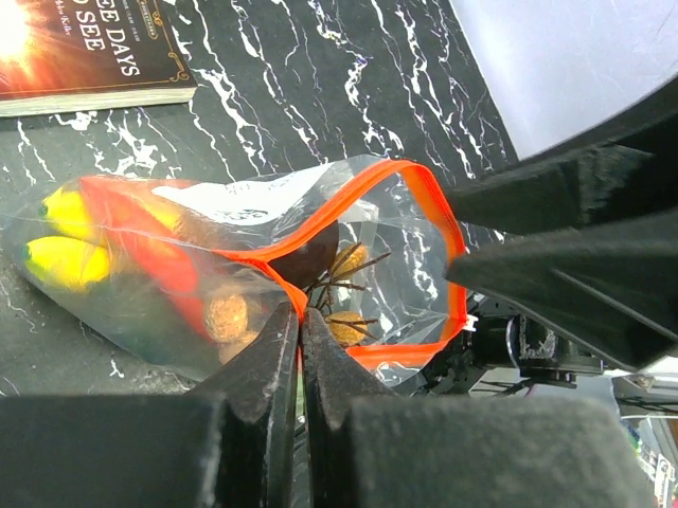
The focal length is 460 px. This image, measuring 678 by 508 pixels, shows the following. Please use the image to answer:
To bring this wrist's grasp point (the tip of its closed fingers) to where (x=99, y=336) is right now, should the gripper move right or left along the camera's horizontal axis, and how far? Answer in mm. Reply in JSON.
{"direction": "left", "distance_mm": 164}

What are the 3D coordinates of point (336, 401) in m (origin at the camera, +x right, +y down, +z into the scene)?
(-0.001, 0.024, 0.074)

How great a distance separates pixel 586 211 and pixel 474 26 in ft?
1.820

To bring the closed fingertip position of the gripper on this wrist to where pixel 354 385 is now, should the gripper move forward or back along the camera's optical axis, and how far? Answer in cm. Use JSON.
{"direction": "back", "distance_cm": 6.6}

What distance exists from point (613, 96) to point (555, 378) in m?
0.374

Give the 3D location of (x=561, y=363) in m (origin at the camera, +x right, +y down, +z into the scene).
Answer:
(0.207, 0.103, 0.440)

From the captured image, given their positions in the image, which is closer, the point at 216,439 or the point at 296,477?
the point at 216,439

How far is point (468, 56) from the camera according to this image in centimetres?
64.6

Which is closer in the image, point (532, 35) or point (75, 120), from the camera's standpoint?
point (75, 120)

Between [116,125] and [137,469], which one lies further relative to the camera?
[116,125]

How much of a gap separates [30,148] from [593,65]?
0.633m

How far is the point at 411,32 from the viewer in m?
0.584

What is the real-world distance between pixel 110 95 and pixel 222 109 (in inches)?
4.02

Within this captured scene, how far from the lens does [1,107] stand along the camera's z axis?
29.9 cm

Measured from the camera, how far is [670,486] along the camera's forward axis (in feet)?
2.388

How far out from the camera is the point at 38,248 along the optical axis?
0.898ft

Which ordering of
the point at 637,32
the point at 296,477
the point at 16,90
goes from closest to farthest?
1. the point at 296,477
2. the point at 16,90
3. the point at 637,32

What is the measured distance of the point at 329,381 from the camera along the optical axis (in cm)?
8.4

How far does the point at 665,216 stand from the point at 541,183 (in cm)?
5.0

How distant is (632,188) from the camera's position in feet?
0.628

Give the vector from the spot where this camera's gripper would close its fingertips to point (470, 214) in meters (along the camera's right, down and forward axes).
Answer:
(0.071, -0.038, 0.059)

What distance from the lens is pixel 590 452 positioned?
0.032 meters

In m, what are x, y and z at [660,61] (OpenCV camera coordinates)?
(0.369, -0.221, 0.552)

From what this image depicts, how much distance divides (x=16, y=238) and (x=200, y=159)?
16.0 centimetres

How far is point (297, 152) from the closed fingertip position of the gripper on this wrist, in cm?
33.1

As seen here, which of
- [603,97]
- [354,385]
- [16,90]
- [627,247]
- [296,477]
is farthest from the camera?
[603,97]

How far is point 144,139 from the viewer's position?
0.368m
